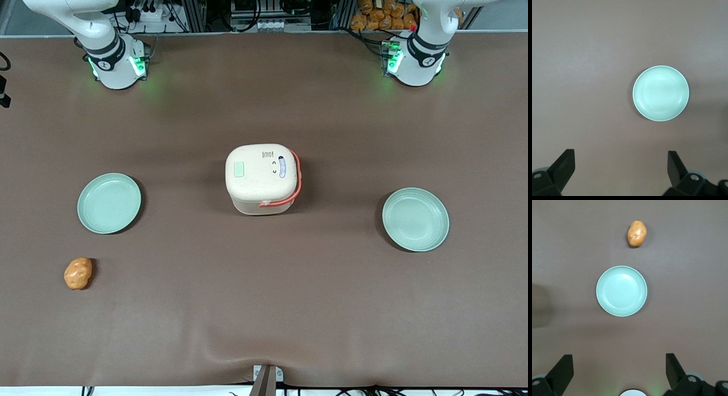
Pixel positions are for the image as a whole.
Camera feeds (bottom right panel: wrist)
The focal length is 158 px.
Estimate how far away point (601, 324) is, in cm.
65.1
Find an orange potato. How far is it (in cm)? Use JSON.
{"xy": [637, 234], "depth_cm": 55.3}
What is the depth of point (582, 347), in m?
0.663
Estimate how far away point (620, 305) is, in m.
0.632
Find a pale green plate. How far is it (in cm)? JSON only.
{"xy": [621, 291], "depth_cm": 62.4}
